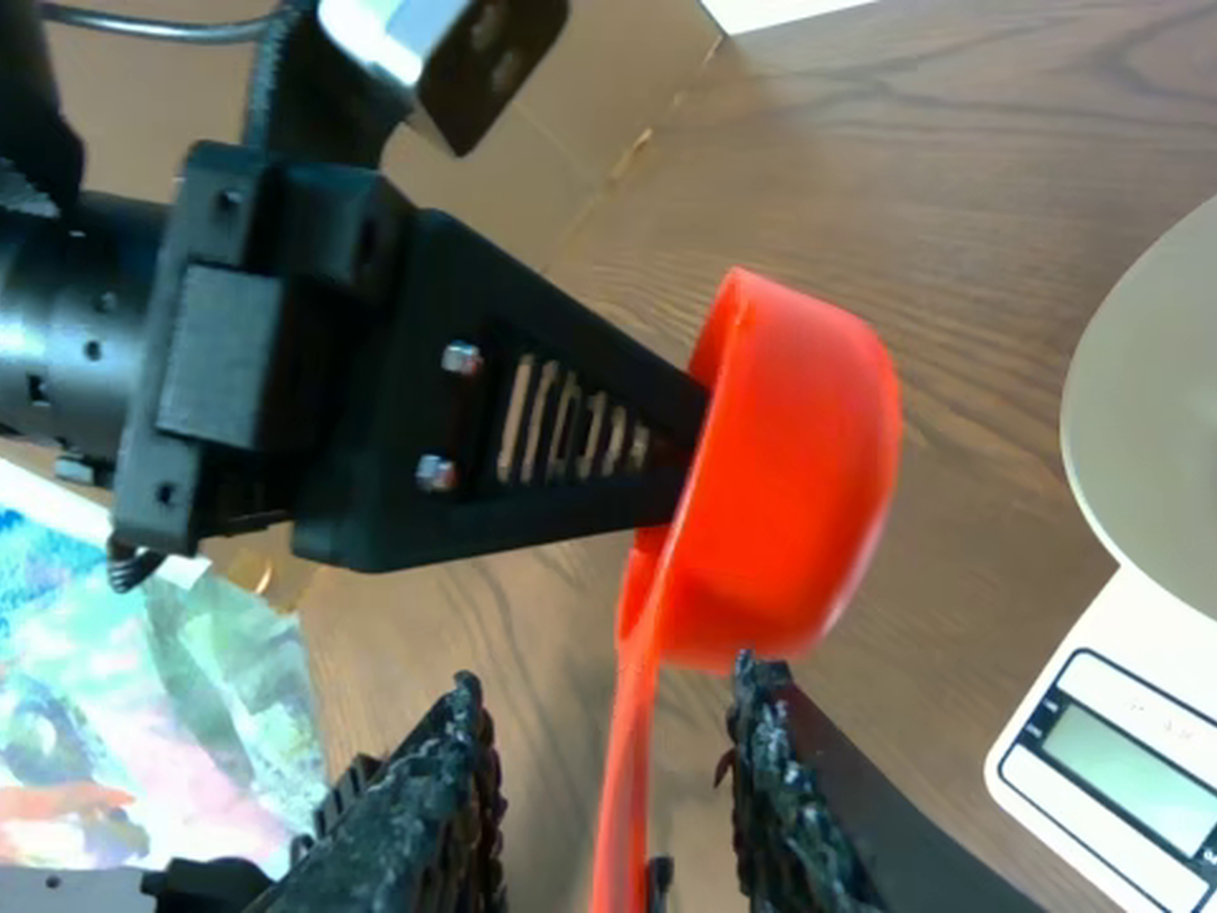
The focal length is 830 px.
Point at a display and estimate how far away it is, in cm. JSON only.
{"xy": [1142, 784], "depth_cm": 24.9}
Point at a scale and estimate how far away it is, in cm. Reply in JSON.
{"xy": [1197, 751], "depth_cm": 24.2}
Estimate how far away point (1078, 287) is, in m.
0.387
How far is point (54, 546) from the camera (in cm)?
82.9
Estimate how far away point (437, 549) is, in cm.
14.7
